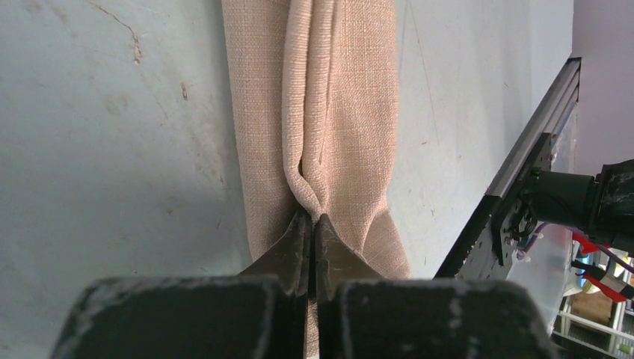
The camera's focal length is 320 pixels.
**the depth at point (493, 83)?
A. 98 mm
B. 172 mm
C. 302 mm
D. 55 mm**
C

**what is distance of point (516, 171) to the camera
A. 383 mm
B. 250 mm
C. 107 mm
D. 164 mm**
A

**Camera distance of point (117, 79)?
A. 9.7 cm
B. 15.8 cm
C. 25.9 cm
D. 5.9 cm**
A

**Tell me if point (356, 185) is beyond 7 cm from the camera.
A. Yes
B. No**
A

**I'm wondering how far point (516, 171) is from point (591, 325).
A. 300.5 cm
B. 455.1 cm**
B

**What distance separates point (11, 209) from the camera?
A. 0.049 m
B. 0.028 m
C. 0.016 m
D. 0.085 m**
D

